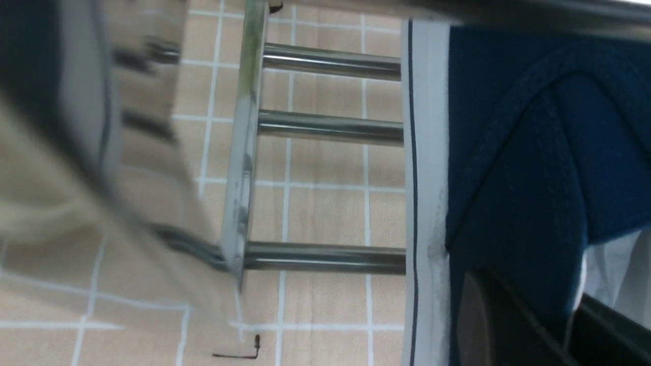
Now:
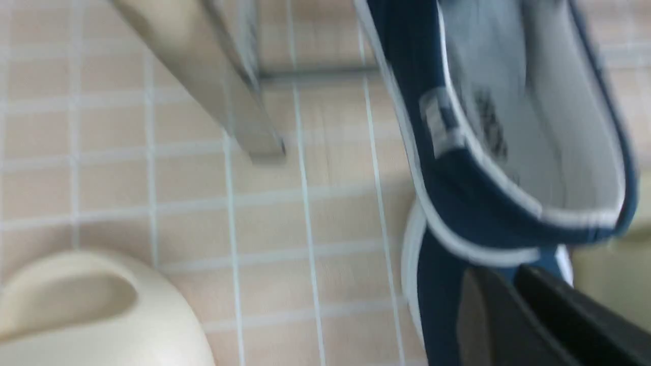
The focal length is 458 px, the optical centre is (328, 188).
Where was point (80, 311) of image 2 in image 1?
out of view
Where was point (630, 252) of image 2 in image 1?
out of view
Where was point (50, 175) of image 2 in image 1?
out of view
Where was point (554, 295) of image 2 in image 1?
on the gripper
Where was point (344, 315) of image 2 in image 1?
out of view
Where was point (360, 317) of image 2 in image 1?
out of view
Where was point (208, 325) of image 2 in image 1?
out of view
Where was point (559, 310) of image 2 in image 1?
on the gripper
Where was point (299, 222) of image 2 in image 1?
out of view
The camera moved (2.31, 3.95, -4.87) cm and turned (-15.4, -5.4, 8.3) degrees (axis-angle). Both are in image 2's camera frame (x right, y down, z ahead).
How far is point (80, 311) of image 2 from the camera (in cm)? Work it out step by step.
Match in image 1: out of view, so can't triangulate
Estimated depth ≈ 27.0 cm
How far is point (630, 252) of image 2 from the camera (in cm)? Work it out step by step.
Match in image 1: out of view, so can't triangulate
Estimated depth ≈ 25.8 cm
